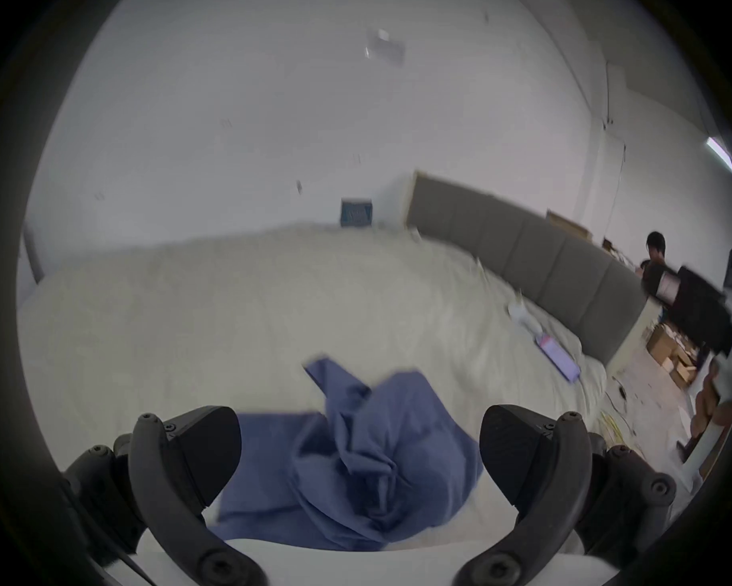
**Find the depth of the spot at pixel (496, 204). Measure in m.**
The z-distance from the camera to the spot at pixel (496, 204) is 0.727 m.

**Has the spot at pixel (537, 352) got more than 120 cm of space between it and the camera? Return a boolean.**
false

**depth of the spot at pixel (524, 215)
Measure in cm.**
From the viewpoint of this photo, the spot at pixel (524, 215) is 63.6 cm away.

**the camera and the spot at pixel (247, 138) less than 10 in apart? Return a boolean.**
false

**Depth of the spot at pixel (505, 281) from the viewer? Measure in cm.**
Seen from the camera, the spot at pixel (505, 281) lies at a depth of 71.9 cm.

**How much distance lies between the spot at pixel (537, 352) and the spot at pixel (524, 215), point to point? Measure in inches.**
distance from the spot at pixel (537, 352) to the spot at pixel (524, 215) is roughly 18.2 in

